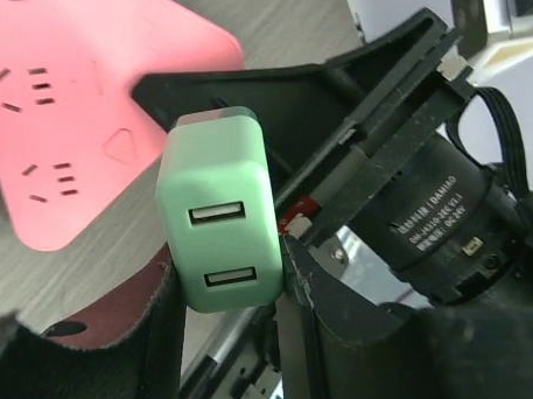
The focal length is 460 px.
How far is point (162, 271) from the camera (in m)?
0.107
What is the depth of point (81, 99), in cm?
19.8
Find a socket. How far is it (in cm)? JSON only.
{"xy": [56, 49], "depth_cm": 18.9}
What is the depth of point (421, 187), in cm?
17.7
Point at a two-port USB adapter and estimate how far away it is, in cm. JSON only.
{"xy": [215, 197], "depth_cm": 10.1}
